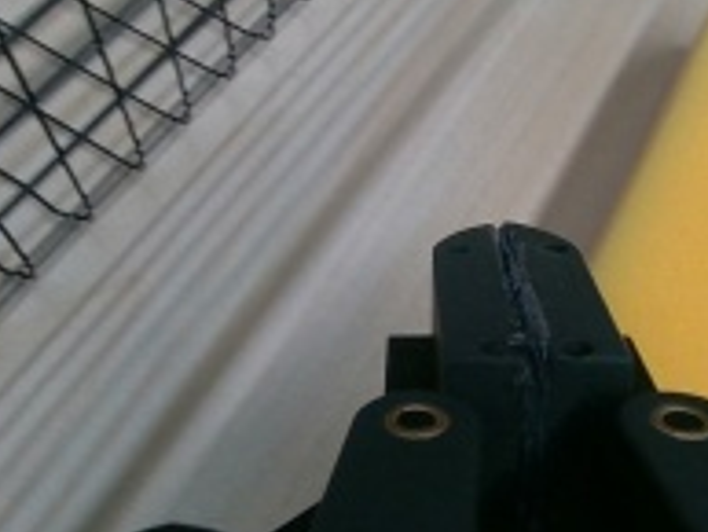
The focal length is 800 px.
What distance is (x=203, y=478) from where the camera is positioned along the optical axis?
0.426 feet

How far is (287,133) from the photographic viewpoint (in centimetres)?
15.8

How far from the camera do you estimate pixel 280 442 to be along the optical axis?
133 mm

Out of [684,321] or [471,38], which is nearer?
[684,321]

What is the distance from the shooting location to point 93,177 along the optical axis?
15.3 cm

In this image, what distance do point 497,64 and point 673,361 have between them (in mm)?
83

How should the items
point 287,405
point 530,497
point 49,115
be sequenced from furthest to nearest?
point 49,115 > point 287,405 > point 530,497

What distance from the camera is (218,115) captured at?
0.523 feet

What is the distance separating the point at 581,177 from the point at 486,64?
3.3cm

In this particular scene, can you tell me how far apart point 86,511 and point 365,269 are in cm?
6.0

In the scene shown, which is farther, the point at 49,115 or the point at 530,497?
the point at 49,115

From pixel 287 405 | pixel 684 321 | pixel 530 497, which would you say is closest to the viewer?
pixel 530 497

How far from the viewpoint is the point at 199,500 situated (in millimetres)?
129

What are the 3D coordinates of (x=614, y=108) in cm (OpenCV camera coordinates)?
(5.6, -3.4, 16.5)

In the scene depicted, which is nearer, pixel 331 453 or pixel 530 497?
pixel 530 497

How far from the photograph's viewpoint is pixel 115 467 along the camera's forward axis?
13.0 centimetres

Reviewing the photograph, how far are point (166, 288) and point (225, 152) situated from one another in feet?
0.097

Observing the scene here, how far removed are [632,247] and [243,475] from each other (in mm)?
71

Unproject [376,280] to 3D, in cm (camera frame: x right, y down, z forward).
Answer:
(0.4, 0.3, 14.6)

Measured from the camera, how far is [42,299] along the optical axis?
14.2cm

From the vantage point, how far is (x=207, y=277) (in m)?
0.145

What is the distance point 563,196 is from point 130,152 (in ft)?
0.276

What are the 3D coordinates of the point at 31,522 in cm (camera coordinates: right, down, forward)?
(-4.8, 3.9, 12.7)
